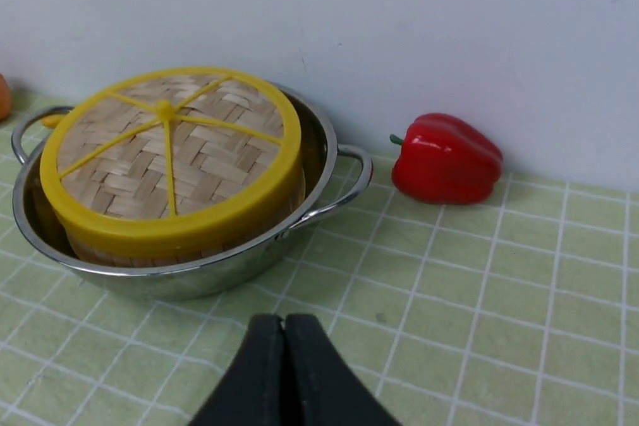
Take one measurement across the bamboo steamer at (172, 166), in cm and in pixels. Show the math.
Real size ~ 21.5 cm
Endpoints: (46, 198), (300, 134)
Size in the image = sqrt((300 - 46)**2 + (198 - 134)**2) = 262 px
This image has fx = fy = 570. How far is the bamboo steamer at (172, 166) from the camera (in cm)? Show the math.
Depth = focal length * real size / size in the image = 570 * 21.5 / 262 = 46.8 cm
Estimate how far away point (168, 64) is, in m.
0.626
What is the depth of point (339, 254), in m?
0.496
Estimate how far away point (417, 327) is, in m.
0.427
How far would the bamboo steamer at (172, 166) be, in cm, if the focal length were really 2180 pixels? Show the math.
Depth = focal length * real size / size in the image = 2180 * 21.5 / 262 = 178.9 cm
